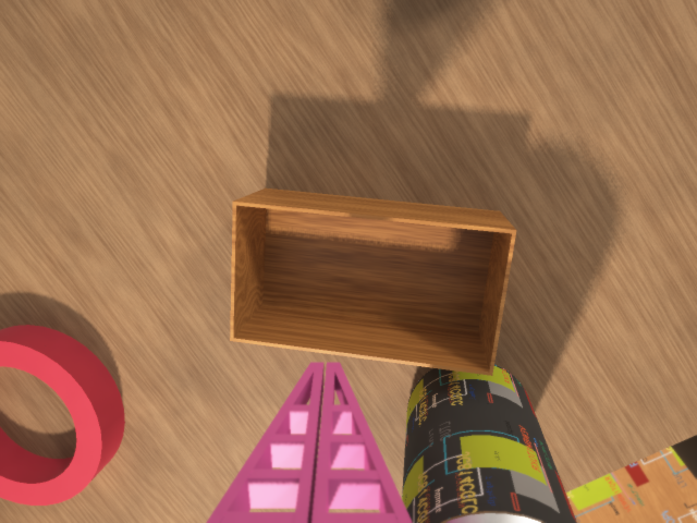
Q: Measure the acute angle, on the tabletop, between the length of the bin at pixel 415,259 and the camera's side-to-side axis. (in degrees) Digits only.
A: 5
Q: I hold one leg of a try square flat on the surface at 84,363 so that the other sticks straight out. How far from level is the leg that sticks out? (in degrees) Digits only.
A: 0
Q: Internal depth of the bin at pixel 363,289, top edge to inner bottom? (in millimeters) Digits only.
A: 47
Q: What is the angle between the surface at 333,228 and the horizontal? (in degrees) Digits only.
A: 0
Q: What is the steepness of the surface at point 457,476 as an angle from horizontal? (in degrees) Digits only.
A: 90
